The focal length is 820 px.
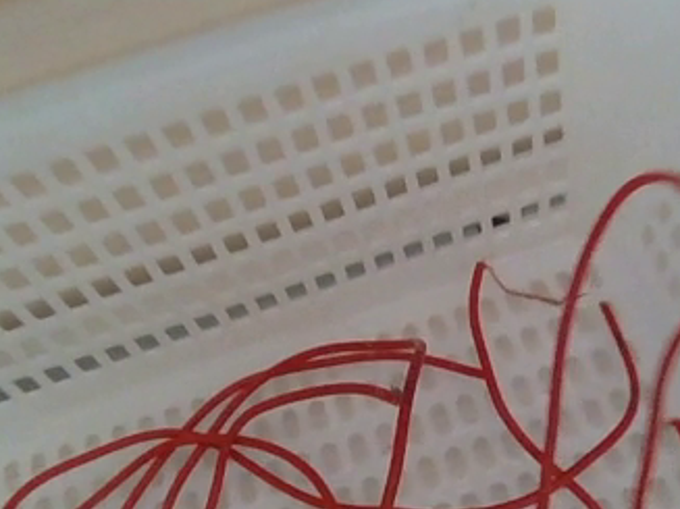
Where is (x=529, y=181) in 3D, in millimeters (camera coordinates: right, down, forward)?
(63, -24, 270)

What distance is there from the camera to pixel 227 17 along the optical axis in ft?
0.817

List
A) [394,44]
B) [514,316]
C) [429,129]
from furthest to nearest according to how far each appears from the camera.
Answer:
[514,316] → [429,129] → [394,44]

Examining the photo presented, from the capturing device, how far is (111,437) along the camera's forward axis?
28.2 cm

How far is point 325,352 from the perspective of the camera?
0.279 meters

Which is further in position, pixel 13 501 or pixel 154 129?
pixel 13 501

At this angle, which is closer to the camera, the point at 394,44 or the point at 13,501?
the point at 394,44

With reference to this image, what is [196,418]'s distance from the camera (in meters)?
0.277

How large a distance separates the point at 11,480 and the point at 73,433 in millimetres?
25

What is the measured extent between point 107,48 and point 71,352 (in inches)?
3.84

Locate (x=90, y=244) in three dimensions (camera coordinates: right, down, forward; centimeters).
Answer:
(-7.1, -0.2, 25.1)

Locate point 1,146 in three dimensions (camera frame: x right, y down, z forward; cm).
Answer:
(-8.5, -2.7, 22.6)

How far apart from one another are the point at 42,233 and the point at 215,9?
8.0cm

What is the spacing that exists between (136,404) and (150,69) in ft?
0.379

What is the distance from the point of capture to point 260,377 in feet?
0.915

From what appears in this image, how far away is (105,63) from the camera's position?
0.821ft

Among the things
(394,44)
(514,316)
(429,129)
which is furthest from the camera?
(514,316)

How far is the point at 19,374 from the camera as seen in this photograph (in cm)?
28.2

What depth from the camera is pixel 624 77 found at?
0.237m

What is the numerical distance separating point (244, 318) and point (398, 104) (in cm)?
9.3

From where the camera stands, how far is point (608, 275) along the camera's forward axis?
0.893 ft

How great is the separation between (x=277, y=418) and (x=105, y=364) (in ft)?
0.202

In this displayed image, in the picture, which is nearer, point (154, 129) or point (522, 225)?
point (154, 129)
